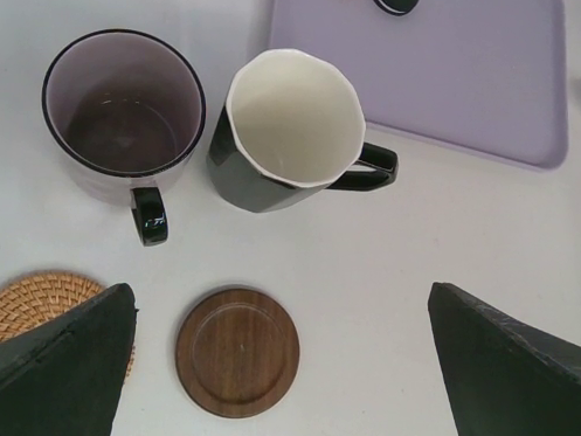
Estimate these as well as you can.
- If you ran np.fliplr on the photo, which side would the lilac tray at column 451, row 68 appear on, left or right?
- Left
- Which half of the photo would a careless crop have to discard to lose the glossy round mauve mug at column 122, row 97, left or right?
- Left
